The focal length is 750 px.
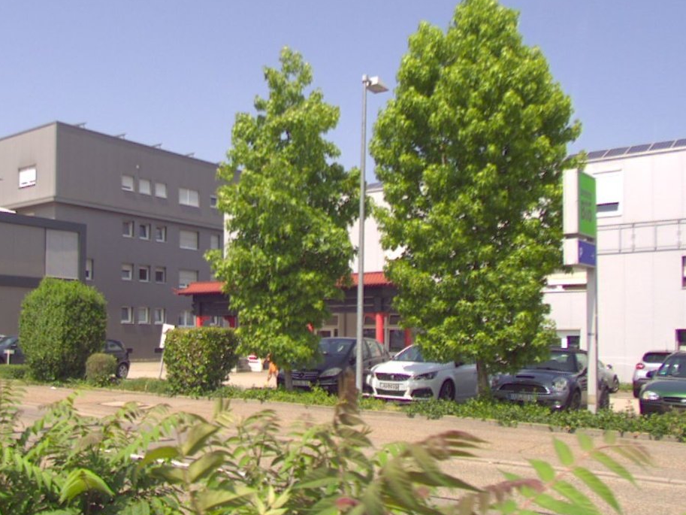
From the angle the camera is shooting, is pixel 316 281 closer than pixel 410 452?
No

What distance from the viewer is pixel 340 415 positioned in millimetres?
15221

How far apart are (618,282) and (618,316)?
1337mm

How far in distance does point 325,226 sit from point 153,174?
3655 centimetres

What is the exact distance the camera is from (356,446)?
1157 centimetres

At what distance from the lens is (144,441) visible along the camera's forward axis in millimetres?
11183

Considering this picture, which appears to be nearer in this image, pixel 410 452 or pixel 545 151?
pixel 410 452

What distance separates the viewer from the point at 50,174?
4347cm

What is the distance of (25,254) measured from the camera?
3803cm

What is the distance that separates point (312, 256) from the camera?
16474 millimetres

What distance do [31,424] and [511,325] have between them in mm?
8735

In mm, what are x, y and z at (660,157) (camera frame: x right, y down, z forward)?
(12052, -3647, 32100)

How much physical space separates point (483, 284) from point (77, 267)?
105 ft

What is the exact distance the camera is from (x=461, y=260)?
1399 centimetres

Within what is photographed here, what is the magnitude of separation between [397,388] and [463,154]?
16.7 ft

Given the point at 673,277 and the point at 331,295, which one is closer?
the point at 331,295

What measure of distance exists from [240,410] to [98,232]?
32.9 meters

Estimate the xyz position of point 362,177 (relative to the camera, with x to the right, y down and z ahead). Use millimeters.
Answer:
(354, -1637, 16345)

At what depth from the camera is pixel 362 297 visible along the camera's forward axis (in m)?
16.1

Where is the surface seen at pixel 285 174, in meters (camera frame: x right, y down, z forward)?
(-1.21, -1.65, 15.54)

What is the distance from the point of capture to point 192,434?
41.4ft

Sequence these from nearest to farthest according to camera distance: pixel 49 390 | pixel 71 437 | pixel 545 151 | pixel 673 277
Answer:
1. pixel 71 437
2. pixel 545 151
3. pixel 49 390
4. pixel 673 277

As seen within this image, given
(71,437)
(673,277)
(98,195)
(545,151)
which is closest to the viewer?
(71,437)
